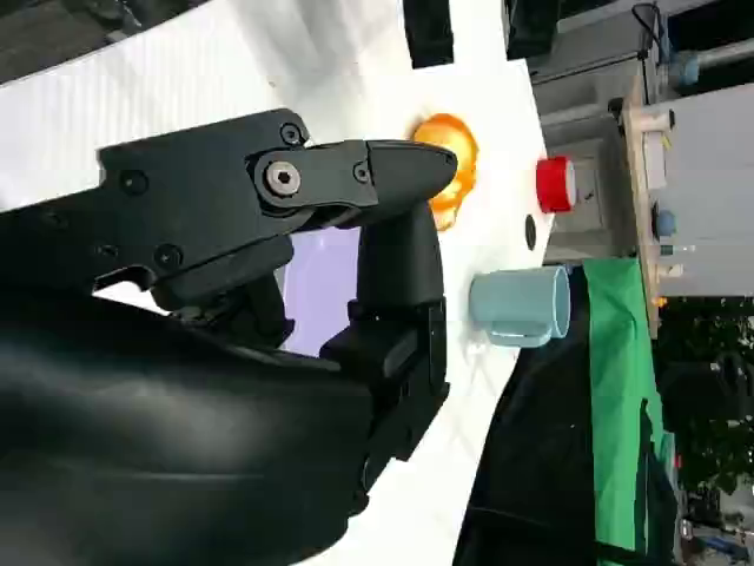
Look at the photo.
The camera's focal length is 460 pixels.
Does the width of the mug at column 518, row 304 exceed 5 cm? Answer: yes
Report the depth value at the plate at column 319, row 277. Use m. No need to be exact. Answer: 0.31 m
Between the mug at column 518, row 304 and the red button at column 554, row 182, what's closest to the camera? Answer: the mug
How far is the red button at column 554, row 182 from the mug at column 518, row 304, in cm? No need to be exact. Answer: 37 cm
